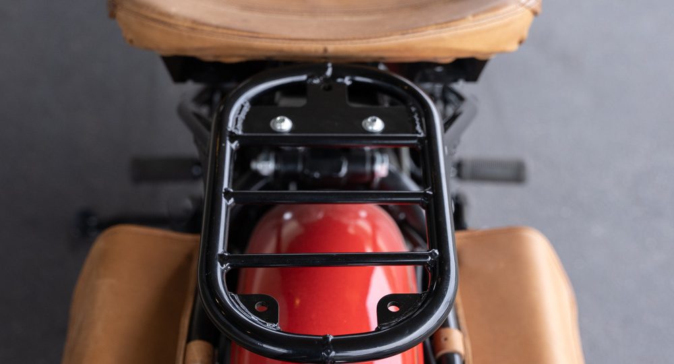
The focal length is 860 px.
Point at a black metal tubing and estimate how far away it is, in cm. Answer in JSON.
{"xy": [327, 260], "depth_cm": 73.6}
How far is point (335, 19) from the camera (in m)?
0.967
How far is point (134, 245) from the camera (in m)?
0.963
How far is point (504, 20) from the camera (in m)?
0.933
